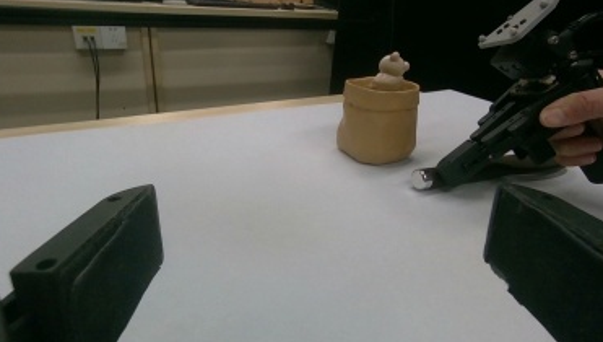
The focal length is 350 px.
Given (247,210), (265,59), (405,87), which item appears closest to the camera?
(247,210)

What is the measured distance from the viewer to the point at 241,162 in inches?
13.79

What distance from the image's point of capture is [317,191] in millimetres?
313

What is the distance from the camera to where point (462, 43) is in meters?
1.157

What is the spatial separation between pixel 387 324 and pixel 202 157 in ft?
0.783

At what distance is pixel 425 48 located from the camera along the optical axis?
130.3cm

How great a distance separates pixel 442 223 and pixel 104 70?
1393mm

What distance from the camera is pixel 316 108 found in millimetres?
530

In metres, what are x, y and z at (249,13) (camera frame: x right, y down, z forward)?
(-0.198, -0.594, 1.335)

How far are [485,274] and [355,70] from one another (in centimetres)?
139.4

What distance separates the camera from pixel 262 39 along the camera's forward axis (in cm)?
159.0

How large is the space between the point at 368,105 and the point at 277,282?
0.658ft

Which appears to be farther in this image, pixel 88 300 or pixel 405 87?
pixel 405 87

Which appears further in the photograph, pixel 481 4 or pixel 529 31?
pixel 481 4

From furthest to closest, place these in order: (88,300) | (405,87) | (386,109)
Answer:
(405,87), (386,109), (88,300)

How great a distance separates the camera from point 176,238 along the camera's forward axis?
0.780ft

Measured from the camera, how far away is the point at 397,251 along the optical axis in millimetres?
248

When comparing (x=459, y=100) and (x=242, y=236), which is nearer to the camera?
(x=242, y=236)

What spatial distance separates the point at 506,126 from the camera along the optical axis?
0.299 meters

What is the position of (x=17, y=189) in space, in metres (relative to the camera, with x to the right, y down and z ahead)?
(-0.229, 0.015, 0.273)

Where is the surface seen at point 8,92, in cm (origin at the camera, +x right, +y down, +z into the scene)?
(-99.9, -26.9, 116.0)

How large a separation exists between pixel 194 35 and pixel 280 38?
0.400m

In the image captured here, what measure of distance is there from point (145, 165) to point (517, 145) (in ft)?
1.076
